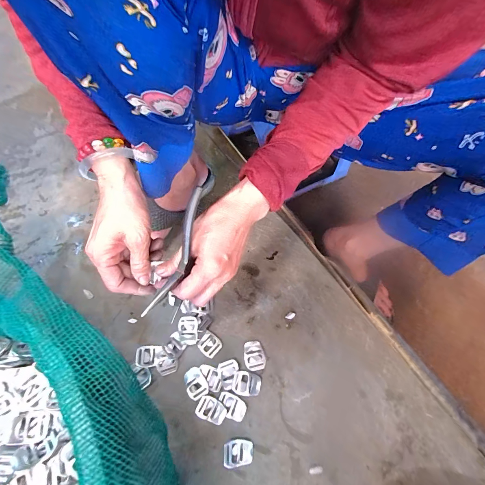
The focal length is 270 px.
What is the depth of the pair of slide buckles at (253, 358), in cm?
39.7
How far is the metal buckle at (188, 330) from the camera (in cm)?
39.9
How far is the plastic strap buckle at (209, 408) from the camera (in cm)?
36.8
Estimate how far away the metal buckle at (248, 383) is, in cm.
38.1
